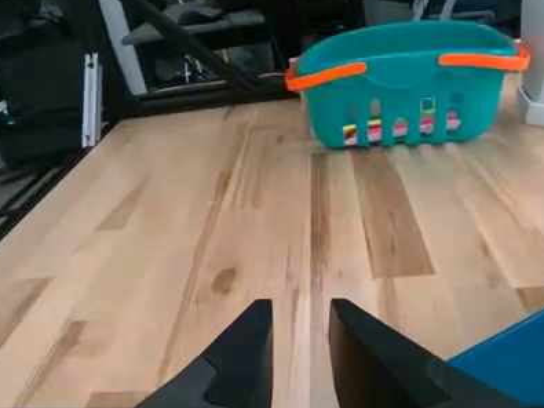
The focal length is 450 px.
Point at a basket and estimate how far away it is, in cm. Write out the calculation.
Location: (406, 87)
Edge pixels: (290, 90), (503, 78)
Size in the image = √((503 - 290)² + (90 - 78)²) = 213 px
Physical size ≈ 21.2 cm
Distance from the camera = focal length × physical size / size in the image = 450 × 21.2 / 213 = 44.8 cm
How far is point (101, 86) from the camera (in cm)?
70.0
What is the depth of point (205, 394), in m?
0.061
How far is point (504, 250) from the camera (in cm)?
32.5
